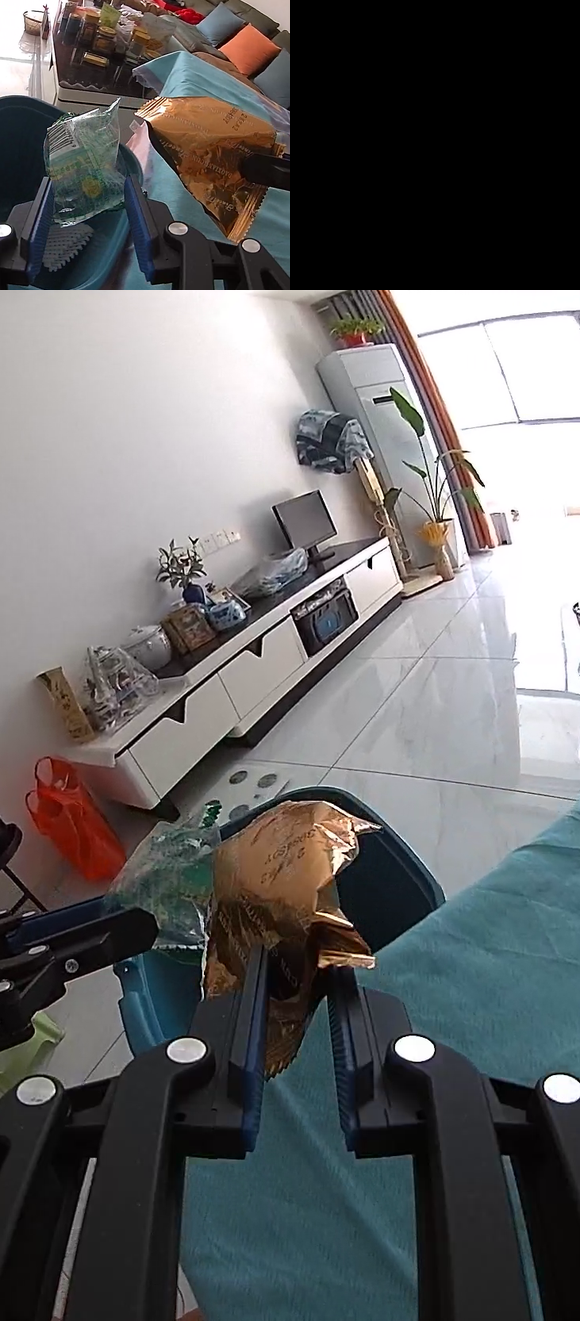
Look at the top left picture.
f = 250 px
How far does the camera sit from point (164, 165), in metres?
~0.230m
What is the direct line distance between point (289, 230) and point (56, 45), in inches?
~41.1in
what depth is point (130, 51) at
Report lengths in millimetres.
~1017mm
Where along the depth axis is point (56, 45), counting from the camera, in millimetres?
~961mm
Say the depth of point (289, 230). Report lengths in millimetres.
~236mm
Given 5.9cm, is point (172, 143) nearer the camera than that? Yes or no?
no
